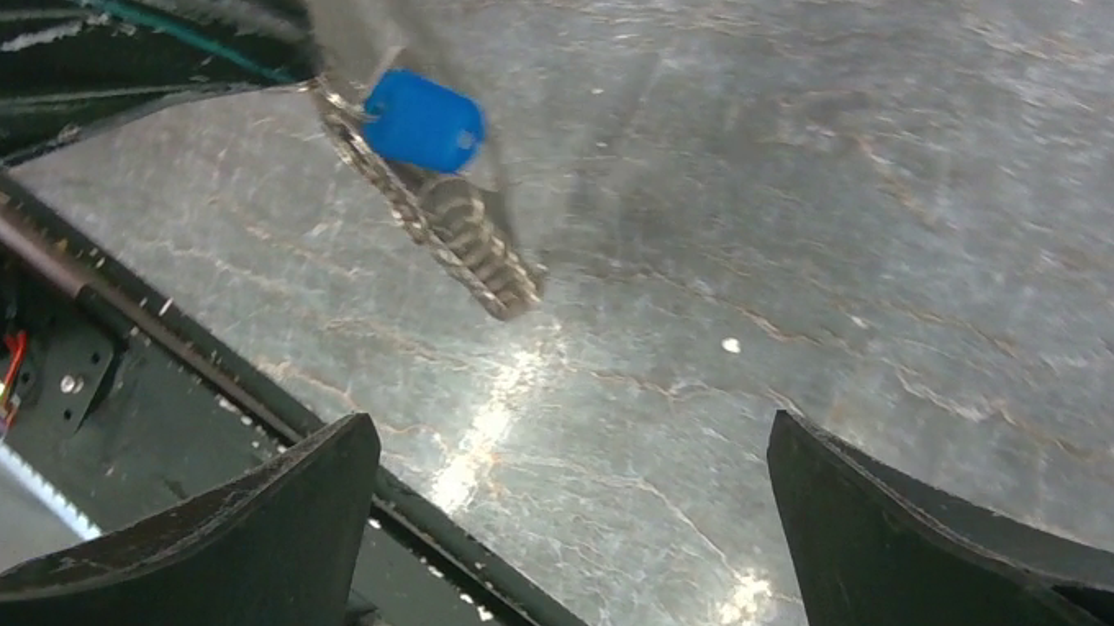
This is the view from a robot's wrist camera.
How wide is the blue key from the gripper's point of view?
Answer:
2.7 centimeters
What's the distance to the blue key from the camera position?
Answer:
15.8 centimeters
